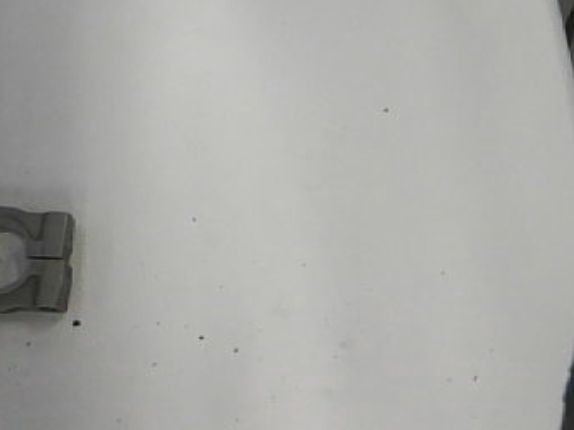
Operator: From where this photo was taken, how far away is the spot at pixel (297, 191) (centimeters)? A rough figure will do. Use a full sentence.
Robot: From the lens, the spot at pixel (297, 191) is about 34 centimeters away.
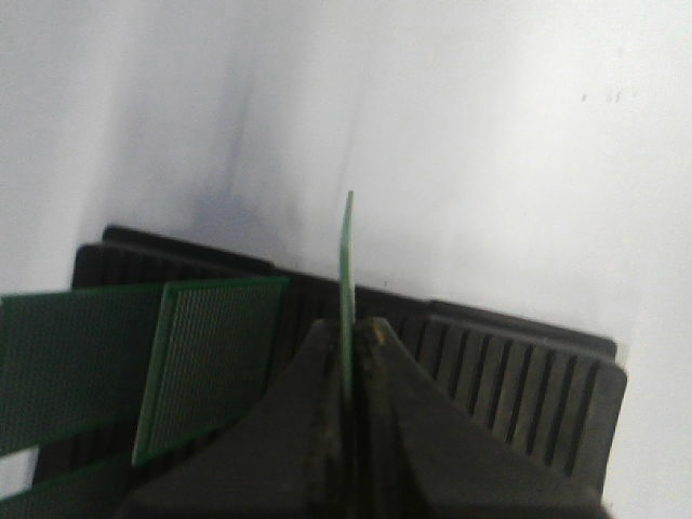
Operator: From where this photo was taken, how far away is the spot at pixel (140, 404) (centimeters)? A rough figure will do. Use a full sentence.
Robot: From the lens, the spot at pixel (140, 404) is about 25 centimeters away.
